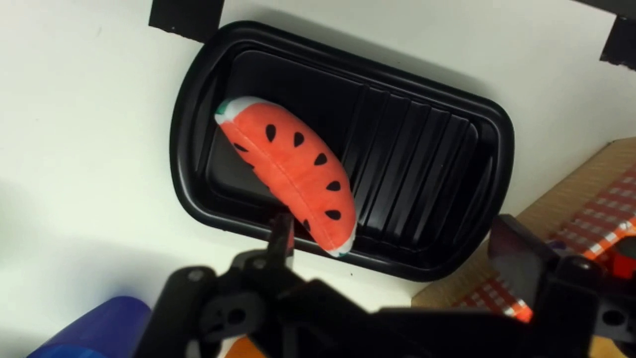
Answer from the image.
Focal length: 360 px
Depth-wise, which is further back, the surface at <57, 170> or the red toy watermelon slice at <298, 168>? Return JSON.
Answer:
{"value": "surface at <57, 170>"}
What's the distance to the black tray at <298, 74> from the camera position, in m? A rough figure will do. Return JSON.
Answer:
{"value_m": 0.28}
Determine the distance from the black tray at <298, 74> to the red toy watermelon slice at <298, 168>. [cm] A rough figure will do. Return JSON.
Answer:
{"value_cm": 8}
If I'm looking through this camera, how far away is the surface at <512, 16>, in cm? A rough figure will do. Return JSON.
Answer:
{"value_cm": 28}
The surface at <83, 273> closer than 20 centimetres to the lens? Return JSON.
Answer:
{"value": false}
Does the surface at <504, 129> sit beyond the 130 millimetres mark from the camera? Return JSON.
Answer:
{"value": true}
